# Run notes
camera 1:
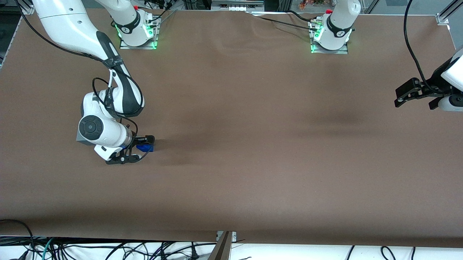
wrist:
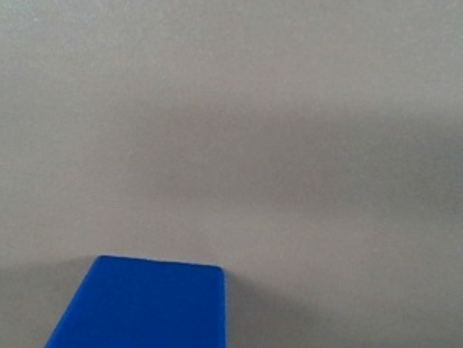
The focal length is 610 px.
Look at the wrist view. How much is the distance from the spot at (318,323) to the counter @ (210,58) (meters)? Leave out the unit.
0.099
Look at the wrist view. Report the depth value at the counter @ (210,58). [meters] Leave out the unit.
0.191
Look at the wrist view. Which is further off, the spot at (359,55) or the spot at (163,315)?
spot at (359,55)
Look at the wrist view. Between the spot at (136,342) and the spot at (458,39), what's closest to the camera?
spot at (136,342)
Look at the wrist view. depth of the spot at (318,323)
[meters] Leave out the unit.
0.212
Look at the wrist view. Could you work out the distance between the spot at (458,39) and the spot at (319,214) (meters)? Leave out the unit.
0.070
